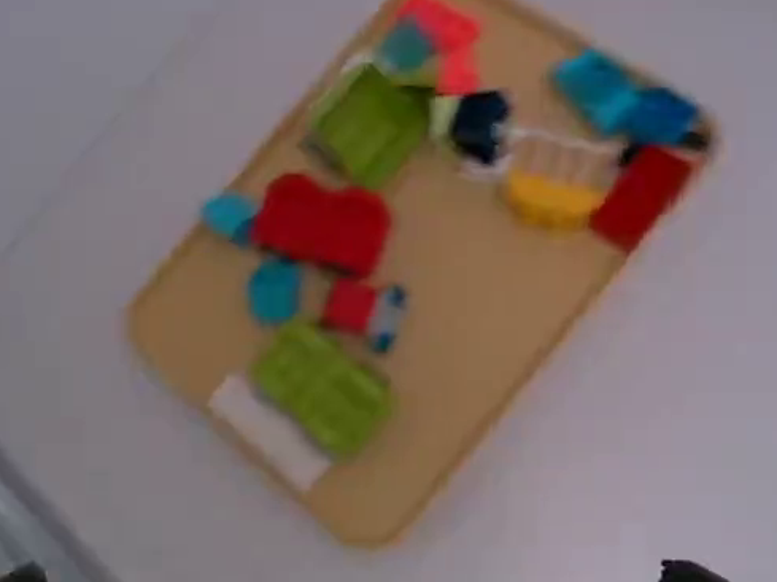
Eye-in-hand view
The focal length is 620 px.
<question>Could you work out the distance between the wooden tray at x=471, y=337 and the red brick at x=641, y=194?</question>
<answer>143 mm.</answer>
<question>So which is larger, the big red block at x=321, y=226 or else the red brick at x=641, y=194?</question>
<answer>The big red block.</answer>
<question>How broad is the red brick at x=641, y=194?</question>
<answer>37 mm.</answer>
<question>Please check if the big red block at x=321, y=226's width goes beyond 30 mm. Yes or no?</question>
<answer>Yes.</answer>
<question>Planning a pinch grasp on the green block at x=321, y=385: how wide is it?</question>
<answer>57 mm.</answer>
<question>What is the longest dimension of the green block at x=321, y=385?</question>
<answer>94 mm.</answer>
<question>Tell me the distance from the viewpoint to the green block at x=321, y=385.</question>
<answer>414 mm.</answer>
